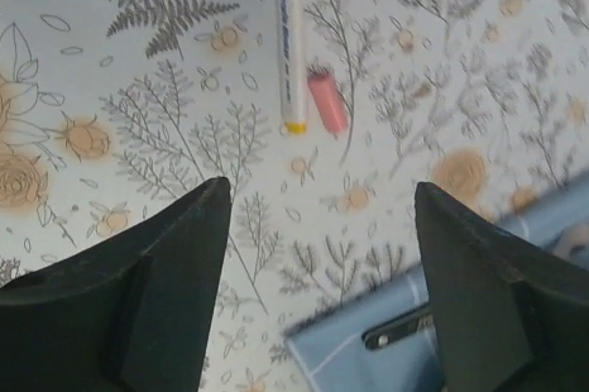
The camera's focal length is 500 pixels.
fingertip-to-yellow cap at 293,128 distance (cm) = 11.3
